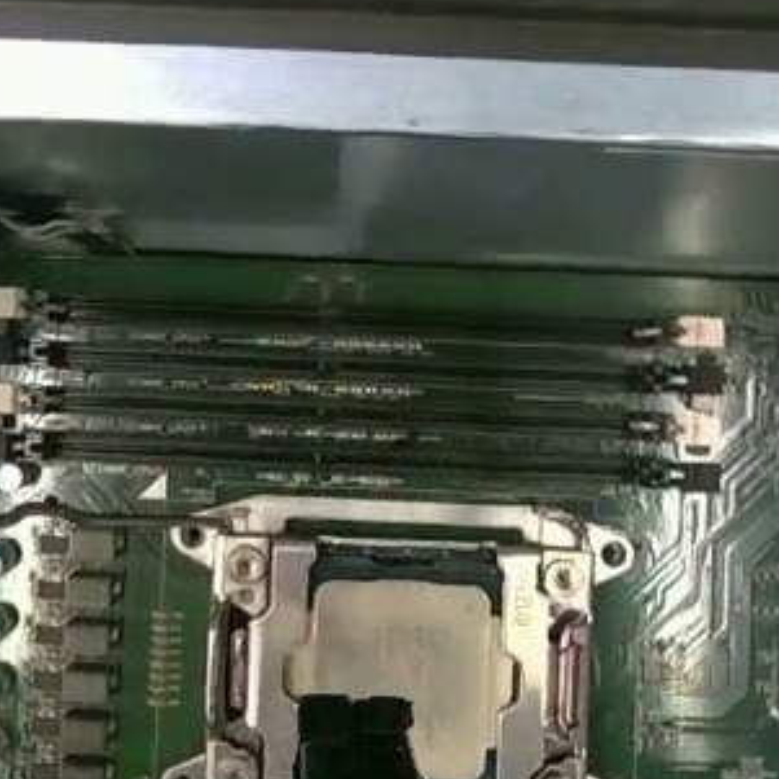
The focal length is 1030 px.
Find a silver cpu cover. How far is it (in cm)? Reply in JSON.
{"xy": [449, 606], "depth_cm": 22.1}
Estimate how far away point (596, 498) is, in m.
0.230
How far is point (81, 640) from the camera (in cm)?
22.4
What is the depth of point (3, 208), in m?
0.199
